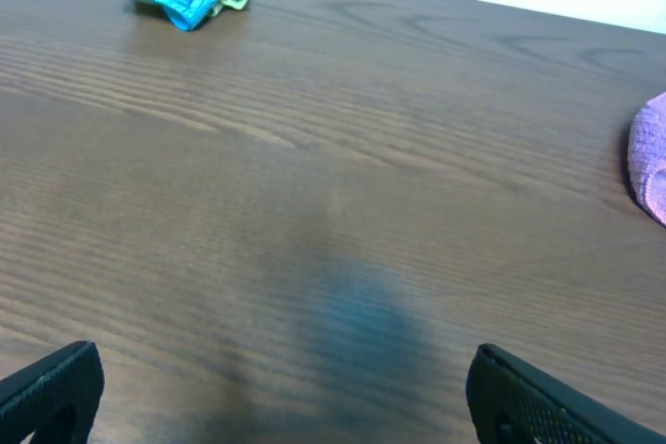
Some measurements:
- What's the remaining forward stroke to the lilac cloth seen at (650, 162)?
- It's 255mm.
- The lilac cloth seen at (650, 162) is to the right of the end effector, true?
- Yes
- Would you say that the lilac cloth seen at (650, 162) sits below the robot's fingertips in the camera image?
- No.
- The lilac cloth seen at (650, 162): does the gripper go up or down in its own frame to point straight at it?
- Shift down.
